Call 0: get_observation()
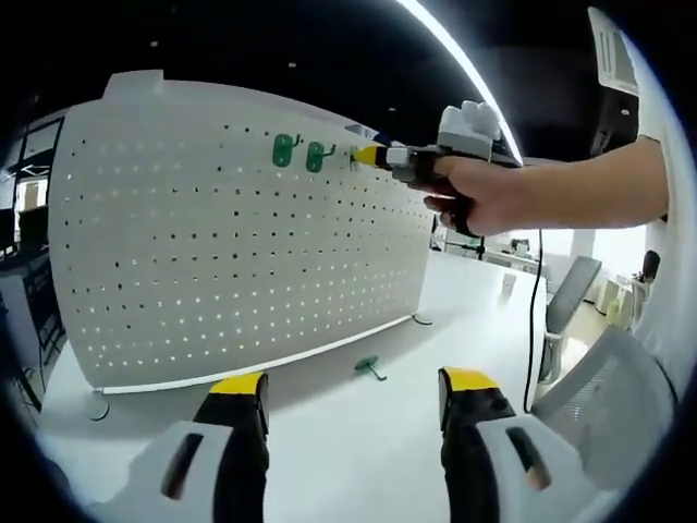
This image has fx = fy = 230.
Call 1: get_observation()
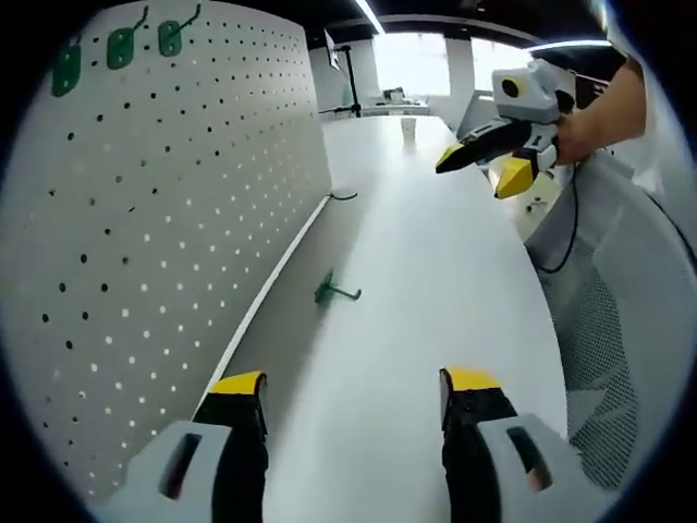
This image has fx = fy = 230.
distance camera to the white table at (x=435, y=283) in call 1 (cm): 25.7
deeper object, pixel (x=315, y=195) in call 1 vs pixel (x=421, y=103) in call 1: pixel (x=421, y=103) in call 1
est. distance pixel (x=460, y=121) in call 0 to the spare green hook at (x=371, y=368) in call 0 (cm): 37.5
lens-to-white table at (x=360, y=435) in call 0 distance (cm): 21.7
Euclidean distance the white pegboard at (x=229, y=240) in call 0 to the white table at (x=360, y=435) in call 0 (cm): 27.9
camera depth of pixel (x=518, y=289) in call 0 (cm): 96.8
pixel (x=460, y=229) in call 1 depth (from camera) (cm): 32.8
